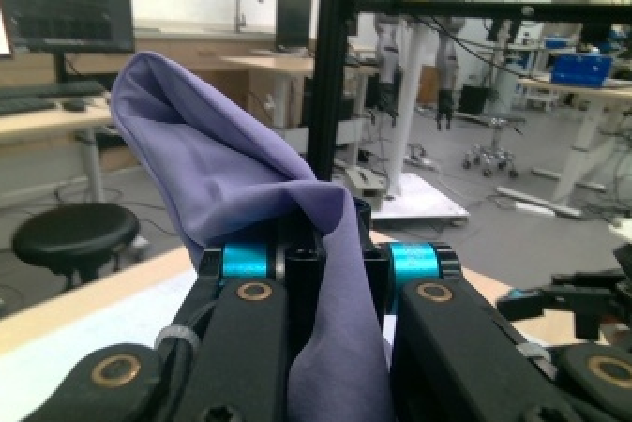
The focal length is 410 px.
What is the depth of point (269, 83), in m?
2.498
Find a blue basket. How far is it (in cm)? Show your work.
Pixel: (580, 70)
Endpoints: (580, 85), (583, 56)
Apparent size = √((583 - 580)² + (85 - 56)²) = 29 px
Physical size ≈ 15.6 cm
Depth = focal length · physical size / apparent size = 410 · 15.6 / 29 = 220.6 cm
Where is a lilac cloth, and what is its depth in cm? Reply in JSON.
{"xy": [231, 175], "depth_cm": 11.8}
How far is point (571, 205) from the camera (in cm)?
262.4
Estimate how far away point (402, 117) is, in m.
2.154
